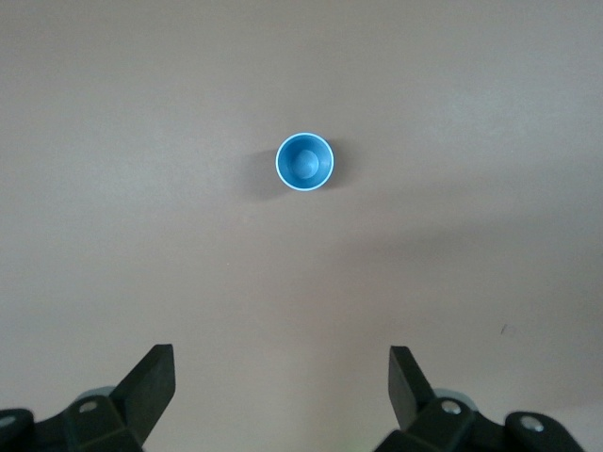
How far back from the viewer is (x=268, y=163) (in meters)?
0.59

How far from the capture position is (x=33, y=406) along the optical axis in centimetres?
64.6

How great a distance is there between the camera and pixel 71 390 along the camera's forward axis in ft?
2.11

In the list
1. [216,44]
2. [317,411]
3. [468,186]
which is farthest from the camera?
[317,411]

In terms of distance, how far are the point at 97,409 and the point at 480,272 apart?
2.089 ft

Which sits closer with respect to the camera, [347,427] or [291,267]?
[291,267]

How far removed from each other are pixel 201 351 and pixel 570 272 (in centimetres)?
65.9

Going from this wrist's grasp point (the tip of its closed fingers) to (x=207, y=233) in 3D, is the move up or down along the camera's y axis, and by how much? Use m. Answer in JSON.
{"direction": "up", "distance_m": 0.057}

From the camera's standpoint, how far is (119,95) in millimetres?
573

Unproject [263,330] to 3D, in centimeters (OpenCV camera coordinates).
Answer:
(-7.1, 17.5, 63.4)

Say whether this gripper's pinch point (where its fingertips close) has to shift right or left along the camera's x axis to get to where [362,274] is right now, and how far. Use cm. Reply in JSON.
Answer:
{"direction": "right", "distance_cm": 10.9}

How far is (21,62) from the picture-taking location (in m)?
0.56

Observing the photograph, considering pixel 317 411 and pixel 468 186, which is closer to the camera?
pixel 468 186

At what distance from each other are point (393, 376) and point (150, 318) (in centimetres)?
57.9

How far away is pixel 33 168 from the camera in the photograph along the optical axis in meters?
0.59

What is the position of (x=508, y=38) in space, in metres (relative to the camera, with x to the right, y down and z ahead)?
(0.322, -0.304, 0.572)

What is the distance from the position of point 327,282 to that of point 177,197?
0.29 m

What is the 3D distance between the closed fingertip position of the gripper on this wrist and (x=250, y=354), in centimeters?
50.7

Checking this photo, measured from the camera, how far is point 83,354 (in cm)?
63.4

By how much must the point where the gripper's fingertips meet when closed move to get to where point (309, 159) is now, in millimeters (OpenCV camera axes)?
(18, -173, 410)

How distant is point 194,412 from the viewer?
25.75 inches

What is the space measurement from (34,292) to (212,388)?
13.61 inches

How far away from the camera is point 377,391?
0.65m

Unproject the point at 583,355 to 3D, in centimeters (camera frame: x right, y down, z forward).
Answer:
(50.3, 22.6, 65.2)

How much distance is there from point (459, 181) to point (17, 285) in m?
0.76

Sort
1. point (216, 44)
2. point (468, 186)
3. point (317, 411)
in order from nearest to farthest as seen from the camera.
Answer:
point (216, 44) → point (468, 186) → point (317, 411)
